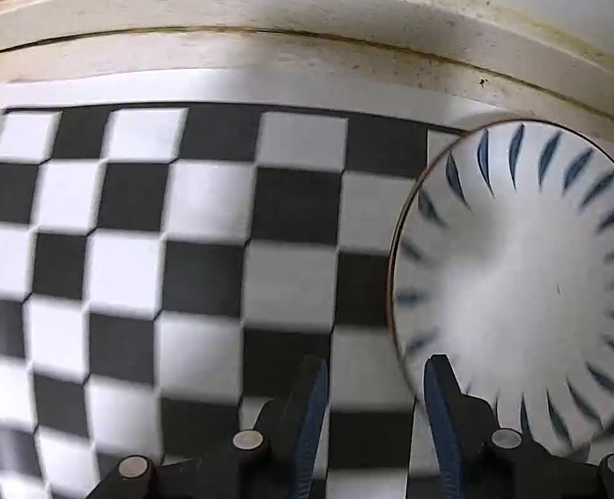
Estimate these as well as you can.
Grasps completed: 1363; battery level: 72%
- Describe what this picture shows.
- A white dish with blue marks sits on a black-and-white checkered surface beside a cream-coloured edge, with dark gripper fingers at the bottom.
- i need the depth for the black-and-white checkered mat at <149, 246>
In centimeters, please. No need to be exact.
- 18 cm
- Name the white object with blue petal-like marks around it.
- A plate or shallow dish.
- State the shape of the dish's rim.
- The dish's rim is round.
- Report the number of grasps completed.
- 1363 grasps have been completed.
